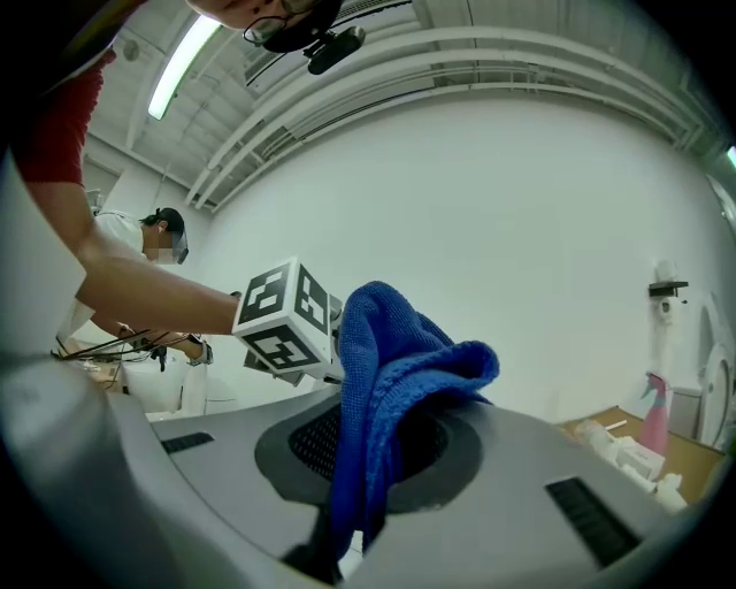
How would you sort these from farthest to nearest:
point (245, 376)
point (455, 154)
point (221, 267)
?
point (221, 267) > point (245, 376) > point (455, 154)

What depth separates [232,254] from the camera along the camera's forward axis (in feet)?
4.551

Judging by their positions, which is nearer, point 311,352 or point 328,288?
point 311,352

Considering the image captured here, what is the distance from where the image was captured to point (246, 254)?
4.127ft

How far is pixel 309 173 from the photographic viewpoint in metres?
1.177

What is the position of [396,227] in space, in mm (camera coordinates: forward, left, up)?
(747, -113, 312)

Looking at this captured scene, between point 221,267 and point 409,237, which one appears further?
point 221,267

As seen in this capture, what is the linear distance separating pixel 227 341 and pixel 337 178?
4.783ft

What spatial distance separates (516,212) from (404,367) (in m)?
0.842

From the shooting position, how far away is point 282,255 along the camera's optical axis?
103.1 centimetres

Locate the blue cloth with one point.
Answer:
[396, 357]

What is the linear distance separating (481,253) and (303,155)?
1.771 meters

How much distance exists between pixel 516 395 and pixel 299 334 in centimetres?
68.2

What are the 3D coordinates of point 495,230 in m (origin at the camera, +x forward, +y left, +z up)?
(0.572, -0.487, 0.258)

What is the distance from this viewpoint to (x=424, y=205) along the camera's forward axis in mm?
716

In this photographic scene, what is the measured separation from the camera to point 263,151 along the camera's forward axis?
1.375 metres

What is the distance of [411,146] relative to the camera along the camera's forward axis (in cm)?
84.3

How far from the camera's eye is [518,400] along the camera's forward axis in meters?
0.414
